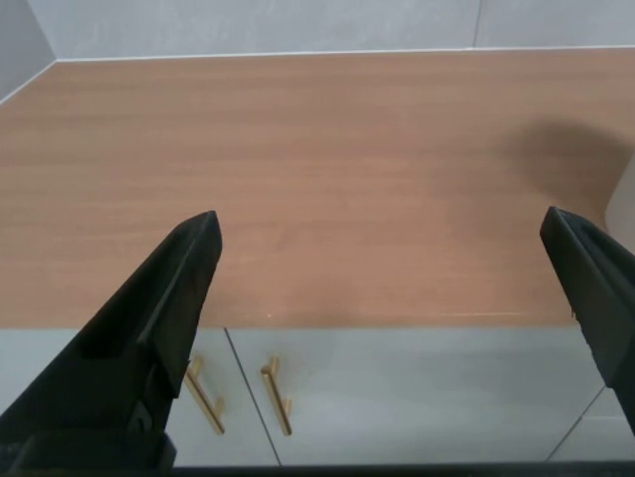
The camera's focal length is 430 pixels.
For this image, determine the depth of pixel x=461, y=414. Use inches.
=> 20.2in
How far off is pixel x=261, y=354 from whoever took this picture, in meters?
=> 0.394m
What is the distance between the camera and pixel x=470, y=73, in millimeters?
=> 675mm
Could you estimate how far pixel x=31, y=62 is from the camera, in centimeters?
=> 74.2cm
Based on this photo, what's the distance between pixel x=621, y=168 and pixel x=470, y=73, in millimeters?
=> 301mm
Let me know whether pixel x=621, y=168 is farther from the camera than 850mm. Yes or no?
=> no
